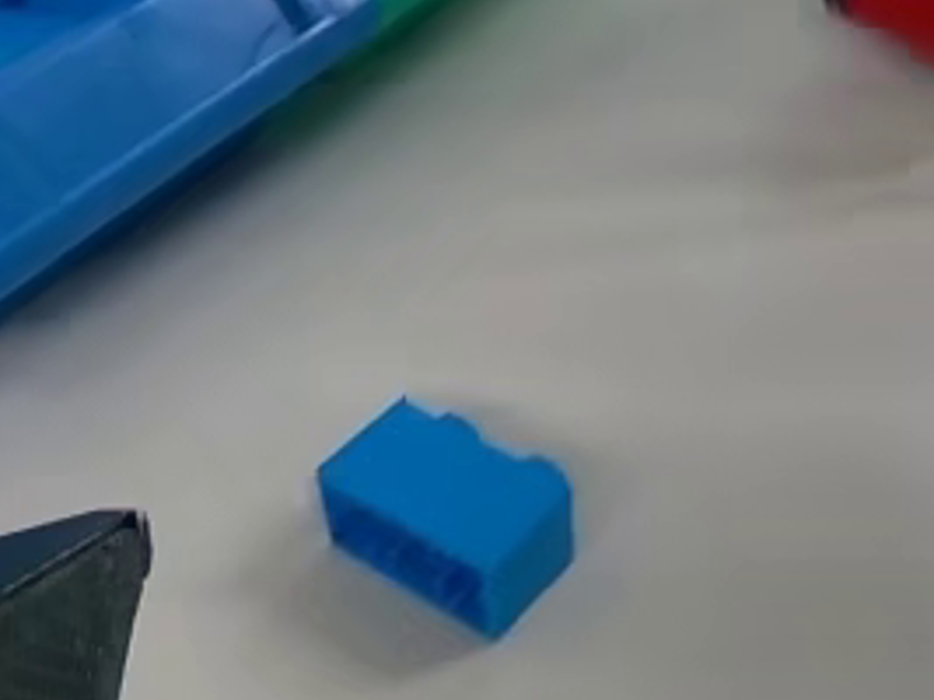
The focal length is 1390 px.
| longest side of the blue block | 4 cm |
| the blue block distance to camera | 19 cm |
